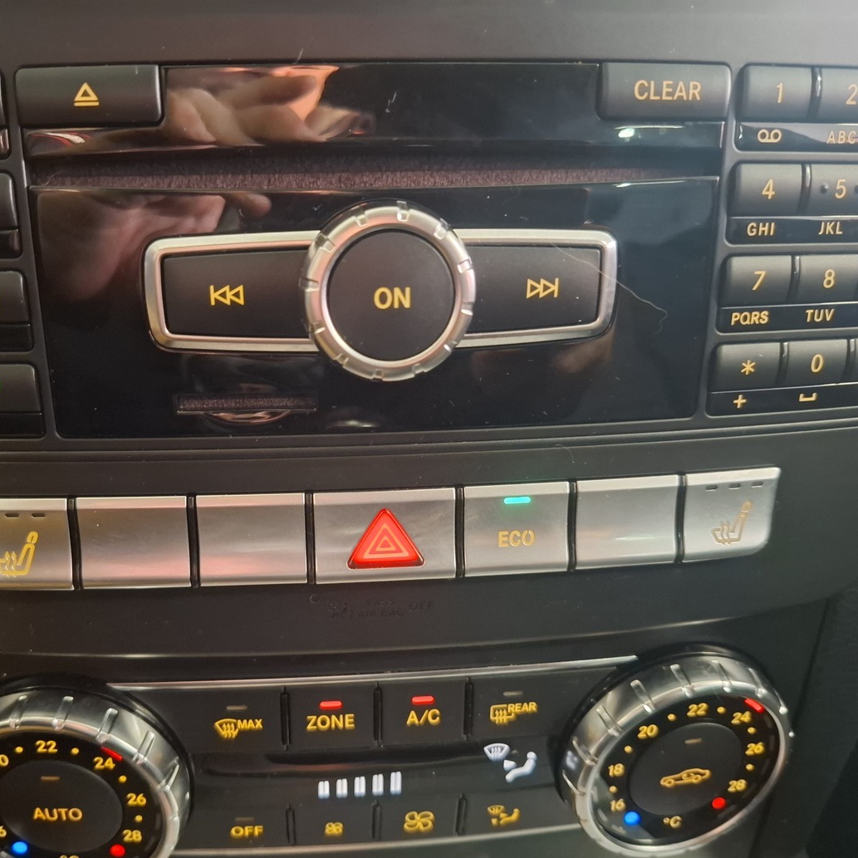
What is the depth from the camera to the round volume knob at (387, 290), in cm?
14.3
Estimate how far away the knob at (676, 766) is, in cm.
19.6
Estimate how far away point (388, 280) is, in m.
0.138
